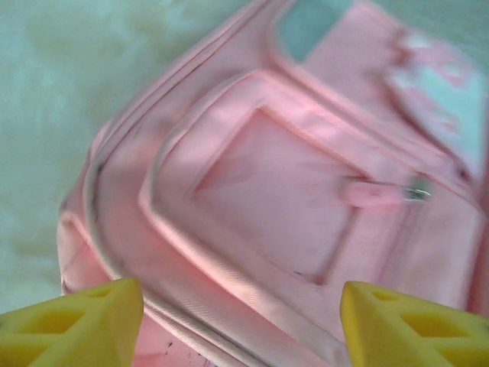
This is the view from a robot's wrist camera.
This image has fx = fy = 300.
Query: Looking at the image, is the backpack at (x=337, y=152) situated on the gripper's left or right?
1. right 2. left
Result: 1.
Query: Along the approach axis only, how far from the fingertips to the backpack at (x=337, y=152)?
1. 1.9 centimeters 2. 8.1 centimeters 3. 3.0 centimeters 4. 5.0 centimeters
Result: 2.
